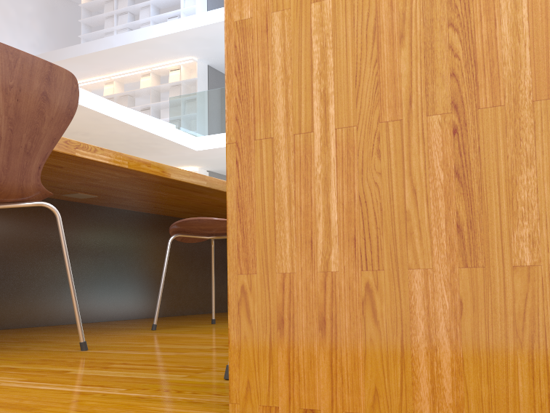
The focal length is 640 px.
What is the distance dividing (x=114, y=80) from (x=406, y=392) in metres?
12.9

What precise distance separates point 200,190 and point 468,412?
2177 millimetres

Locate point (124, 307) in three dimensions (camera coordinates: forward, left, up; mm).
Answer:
(3192, 752, -507)

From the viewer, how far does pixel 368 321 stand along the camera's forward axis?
2.12 feet

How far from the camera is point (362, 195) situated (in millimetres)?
664

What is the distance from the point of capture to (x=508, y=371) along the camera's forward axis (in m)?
0.58

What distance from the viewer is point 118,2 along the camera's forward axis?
42.9ft

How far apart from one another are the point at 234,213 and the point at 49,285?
2.26m

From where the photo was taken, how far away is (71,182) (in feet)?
7.94

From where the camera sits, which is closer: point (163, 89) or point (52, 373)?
point (52, 373)

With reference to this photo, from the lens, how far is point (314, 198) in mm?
688

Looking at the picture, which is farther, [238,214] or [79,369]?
[79,369]

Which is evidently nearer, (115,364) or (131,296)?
(115,364)

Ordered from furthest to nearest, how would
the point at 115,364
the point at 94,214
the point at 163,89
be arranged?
the point at 163,89 > the point at 94,214 > the point at 115,364

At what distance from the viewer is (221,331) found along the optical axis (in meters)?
2.22

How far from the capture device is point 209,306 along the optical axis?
3.88 meters

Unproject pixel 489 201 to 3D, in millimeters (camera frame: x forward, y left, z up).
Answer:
(607, -200, 5)

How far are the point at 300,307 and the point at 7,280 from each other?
220 cm

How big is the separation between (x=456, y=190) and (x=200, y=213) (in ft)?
9.60

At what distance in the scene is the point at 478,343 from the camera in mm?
597

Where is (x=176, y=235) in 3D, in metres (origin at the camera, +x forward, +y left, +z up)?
(2.42, 0.37, -0.11)

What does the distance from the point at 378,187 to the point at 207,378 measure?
21.0 inches

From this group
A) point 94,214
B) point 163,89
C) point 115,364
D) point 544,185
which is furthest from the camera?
point 163,89
